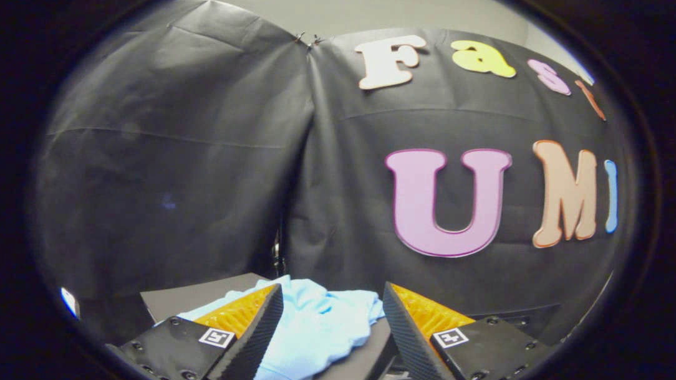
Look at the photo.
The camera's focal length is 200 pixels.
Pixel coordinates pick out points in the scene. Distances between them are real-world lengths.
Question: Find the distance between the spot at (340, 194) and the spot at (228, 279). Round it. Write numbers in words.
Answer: Forty centimetres

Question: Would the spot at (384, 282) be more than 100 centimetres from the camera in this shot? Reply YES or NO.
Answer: NO

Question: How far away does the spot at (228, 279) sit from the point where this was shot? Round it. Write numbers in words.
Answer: Thirty-nine centimetres

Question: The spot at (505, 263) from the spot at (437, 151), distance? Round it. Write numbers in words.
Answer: Thirty-six centimetres

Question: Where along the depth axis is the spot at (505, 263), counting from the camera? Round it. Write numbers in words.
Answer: Thirty-four centimetres

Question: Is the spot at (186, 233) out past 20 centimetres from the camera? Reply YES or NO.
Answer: YES

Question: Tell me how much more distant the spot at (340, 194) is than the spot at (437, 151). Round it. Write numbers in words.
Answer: Twelve centimetres

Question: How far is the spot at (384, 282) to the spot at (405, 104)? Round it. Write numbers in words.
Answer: Fifty-seven centimetres

